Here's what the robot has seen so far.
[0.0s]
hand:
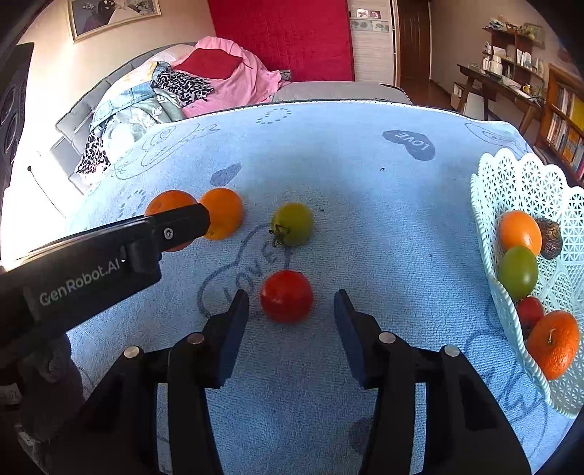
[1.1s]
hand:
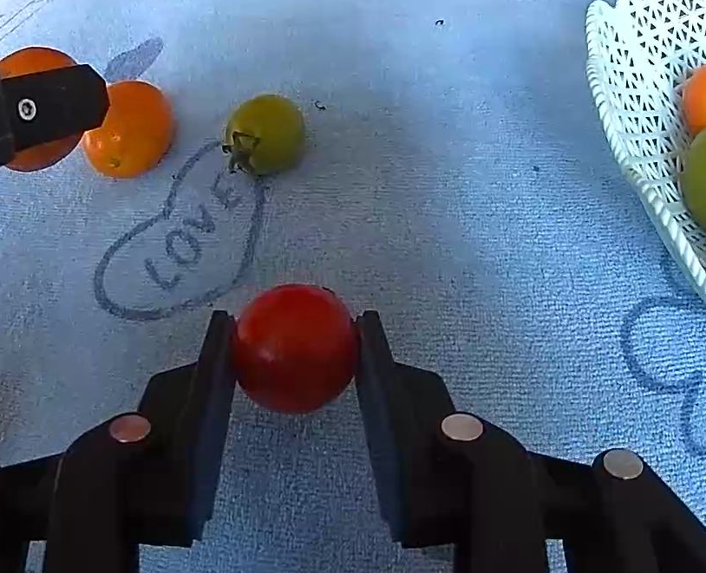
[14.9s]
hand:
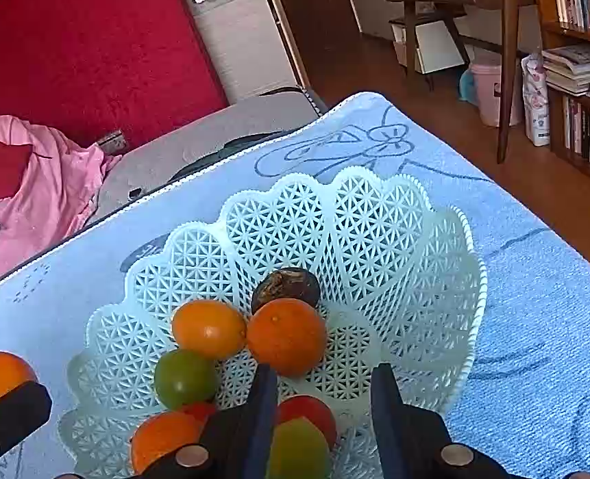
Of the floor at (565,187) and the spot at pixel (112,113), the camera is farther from the spot at pixel (112,113).
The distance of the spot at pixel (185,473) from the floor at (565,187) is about 166.3 cm.
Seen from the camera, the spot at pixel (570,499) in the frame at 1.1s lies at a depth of 7.4 cm.
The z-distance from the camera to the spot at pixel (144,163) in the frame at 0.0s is 28.1 cm.
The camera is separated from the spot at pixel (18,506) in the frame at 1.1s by 6.3 cm.
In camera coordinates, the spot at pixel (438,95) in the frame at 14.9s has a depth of 244.6 cm.
